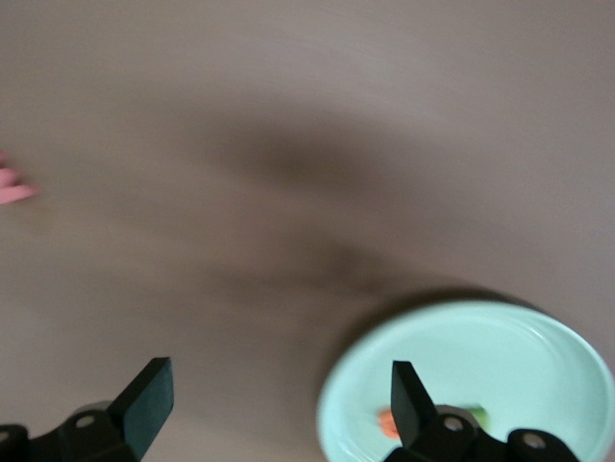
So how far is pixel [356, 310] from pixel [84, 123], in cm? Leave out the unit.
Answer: 21.7
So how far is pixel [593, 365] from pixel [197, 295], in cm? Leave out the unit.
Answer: 27.2
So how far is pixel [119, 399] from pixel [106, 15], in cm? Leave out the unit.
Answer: 21.0
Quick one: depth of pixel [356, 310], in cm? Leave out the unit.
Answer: 26.3
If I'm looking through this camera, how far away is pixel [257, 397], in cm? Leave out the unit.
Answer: 29.5
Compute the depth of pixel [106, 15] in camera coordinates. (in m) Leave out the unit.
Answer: 0.212
